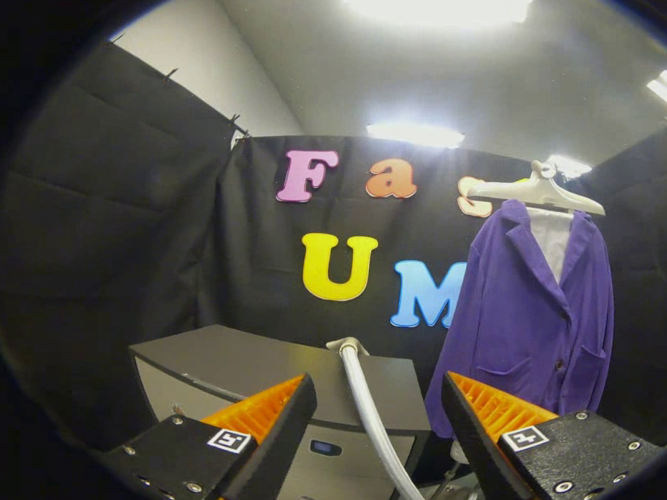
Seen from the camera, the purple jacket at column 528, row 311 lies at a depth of 396 mm.
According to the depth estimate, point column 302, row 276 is 1078 mm from the camera.
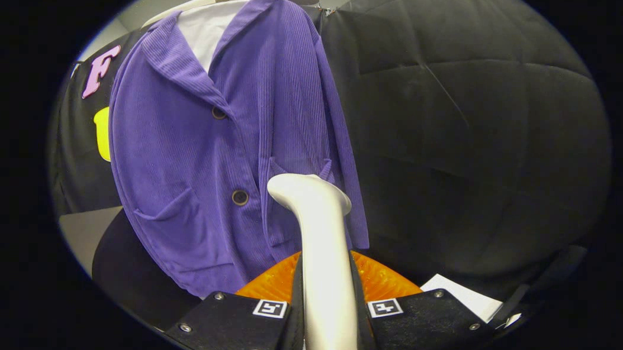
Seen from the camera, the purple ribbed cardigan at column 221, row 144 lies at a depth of 218 mm.
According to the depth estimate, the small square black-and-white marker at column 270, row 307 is 62 mm from the camera.
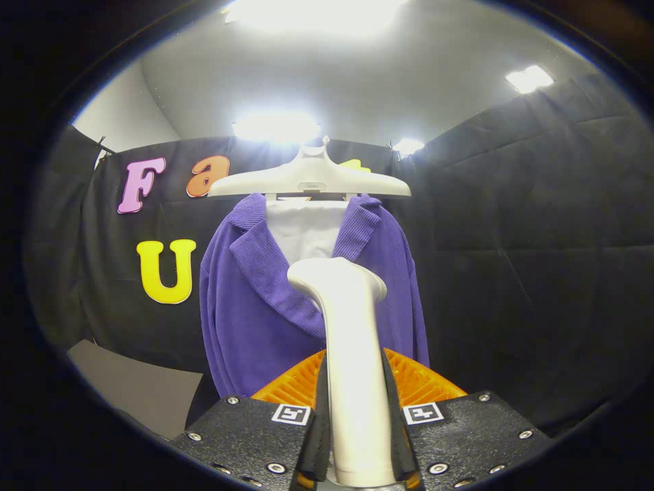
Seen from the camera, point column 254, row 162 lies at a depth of 961 mm.
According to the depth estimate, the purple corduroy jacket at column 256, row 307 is 314 mm from the camera.
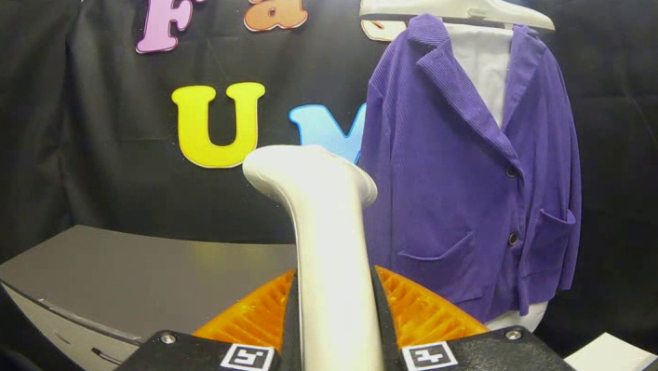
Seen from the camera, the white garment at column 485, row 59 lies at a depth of 393 mm.
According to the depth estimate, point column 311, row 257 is 125 mm from the camera.
